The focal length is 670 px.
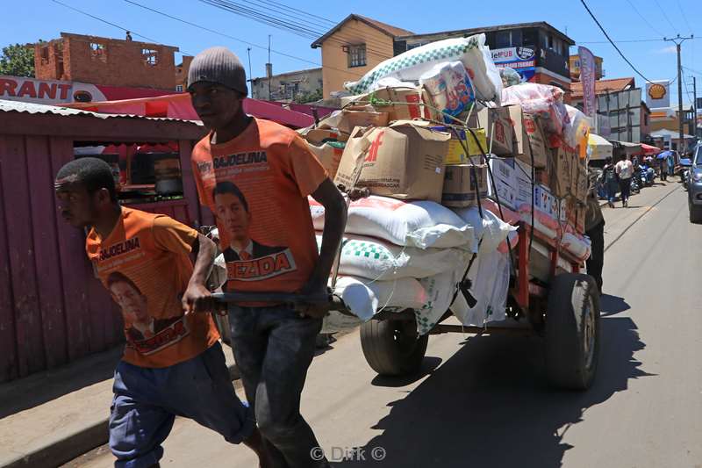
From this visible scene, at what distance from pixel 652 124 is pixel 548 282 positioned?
266 ft

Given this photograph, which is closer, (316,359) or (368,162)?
(368,162)

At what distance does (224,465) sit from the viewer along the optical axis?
400 centimetres

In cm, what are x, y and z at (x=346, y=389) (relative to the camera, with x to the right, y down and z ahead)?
(-4, 122, 530)

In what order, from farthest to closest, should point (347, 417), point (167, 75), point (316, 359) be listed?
point (167, 75)
point (316, 359)
point (347, 417)

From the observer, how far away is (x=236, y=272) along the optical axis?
9.22 feet

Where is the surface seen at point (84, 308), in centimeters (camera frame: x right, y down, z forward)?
(-251, 70, 635)

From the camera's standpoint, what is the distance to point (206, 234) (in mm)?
4289

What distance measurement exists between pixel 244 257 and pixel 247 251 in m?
0.03

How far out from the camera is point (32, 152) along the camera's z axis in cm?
598

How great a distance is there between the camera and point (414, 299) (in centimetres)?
339

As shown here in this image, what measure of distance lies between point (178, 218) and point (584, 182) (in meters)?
4.30

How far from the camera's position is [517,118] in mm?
4809

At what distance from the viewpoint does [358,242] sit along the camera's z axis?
335 cm

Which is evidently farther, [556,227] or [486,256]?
[556,227]

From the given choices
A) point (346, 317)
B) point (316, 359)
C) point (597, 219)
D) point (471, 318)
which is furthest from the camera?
point (597, 219)

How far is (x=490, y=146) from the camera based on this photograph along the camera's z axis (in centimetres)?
432

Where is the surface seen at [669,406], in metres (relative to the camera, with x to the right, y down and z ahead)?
(2.13, 1.16, 4.52)

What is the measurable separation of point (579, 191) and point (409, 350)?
221 cm

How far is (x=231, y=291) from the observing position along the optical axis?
284 cm

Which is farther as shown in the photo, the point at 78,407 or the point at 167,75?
the point at 167,75

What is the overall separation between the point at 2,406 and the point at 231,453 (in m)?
2.17

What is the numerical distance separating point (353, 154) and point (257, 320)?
1292mm
